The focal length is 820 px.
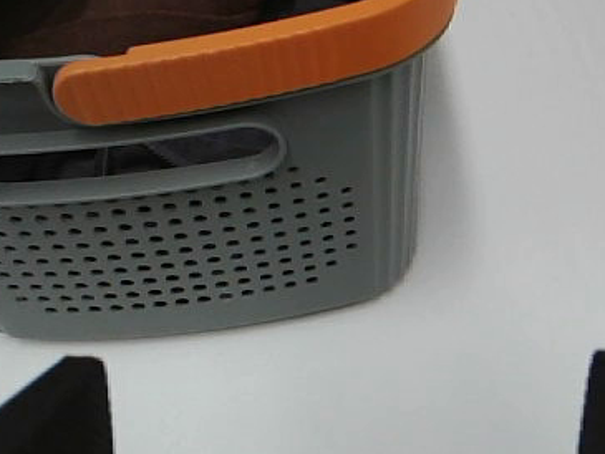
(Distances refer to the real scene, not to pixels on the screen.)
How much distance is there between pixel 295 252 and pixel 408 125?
0.079m

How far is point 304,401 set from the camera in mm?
392

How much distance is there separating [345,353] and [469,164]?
14.3 centimetres

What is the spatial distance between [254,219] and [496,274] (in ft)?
0.491

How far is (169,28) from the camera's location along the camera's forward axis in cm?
38.6

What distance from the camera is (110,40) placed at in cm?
37.7

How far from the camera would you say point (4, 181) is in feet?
1.135

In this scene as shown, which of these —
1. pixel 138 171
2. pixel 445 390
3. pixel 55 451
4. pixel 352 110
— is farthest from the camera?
pixel 445 390

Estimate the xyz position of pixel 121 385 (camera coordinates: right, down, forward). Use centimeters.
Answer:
(-8.8, 7.7, 40.8)

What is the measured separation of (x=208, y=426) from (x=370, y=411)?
7.6 cm

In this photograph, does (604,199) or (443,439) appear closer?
(443,439)

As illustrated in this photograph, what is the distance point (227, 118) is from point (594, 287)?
227 millimetres

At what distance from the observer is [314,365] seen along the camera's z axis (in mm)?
404

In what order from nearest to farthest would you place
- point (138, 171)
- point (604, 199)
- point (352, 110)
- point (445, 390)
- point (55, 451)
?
point (55, 451)
point (352, 110)
point (138, 171)
point (445, 390)
point (604, 199)

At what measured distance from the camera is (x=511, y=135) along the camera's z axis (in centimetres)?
48.6

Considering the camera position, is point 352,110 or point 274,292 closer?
point 352,110

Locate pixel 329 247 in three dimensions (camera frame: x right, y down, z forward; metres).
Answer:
(0.012, 0.009, 0.369)

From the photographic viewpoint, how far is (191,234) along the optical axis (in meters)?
0.346

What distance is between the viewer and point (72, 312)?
0.395m

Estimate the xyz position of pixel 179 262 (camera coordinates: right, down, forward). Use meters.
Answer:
(-0.054, 0.015, 0.362)

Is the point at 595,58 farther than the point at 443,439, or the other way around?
the point at 595,58

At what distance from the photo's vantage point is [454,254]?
436 millimetres

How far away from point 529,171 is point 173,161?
8.70 inches
